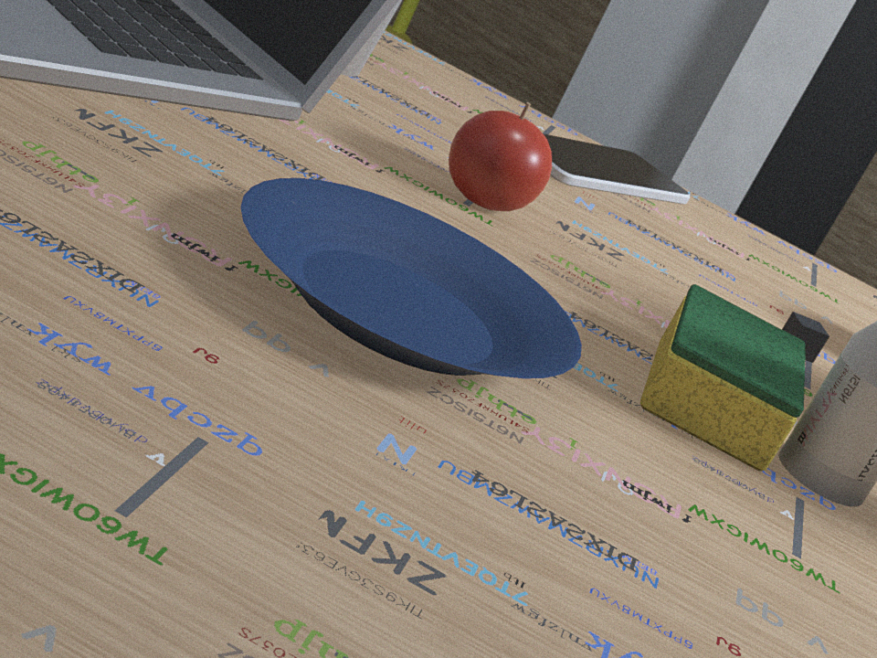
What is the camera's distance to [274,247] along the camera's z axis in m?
0.643

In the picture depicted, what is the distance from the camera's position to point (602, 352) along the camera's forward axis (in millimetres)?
744

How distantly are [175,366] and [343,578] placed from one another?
0.388 ft

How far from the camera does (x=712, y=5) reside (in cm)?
321.5

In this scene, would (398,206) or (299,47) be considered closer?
(398,206)

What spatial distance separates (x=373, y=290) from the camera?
26.51 inches

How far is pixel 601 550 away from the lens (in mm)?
559

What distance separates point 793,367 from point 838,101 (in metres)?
2.260

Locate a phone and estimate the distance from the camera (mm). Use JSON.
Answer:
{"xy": [610, 171], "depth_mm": 1041}

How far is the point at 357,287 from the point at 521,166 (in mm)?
200

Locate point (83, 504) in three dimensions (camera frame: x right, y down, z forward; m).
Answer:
(-0.107, 0.053, 0.442)

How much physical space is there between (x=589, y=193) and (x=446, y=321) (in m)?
0.346

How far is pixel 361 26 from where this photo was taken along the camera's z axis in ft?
2.770

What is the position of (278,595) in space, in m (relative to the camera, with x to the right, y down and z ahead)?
(-0.049, 0.081, 0.444)

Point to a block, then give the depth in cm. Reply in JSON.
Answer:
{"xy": [808, 334], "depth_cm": 87.4}

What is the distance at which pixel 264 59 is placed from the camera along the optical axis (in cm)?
87.4

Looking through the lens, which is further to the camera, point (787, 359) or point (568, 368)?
point (787, 359)

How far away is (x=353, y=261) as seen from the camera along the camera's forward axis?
693mm

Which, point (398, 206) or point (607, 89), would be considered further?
point (607, 89)
